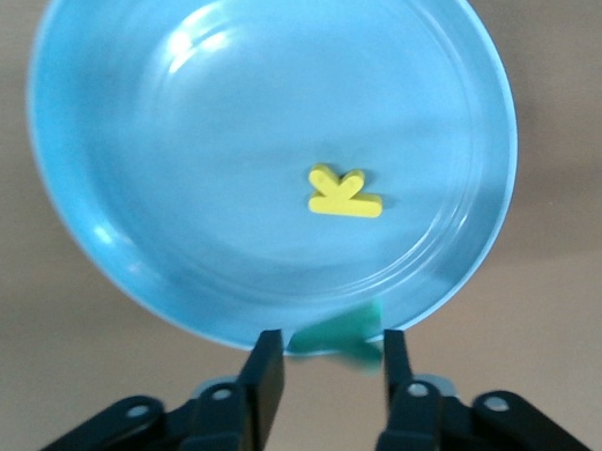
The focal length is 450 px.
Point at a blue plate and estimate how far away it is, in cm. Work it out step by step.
Position in the image: (162, 78)
Edges: (29, 126), (515, 126)
Span in the image = 515 − 29 = 486 px
Physical span ≈ 19.3 cm
Distance = focal length × physical span ÷ span in the image = 450 × 19.3 ÷ 486 = 17.9 cm
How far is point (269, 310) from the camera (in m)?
0.228
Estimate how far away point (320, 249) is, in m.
0.217
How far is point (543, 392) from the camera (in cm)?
25.8
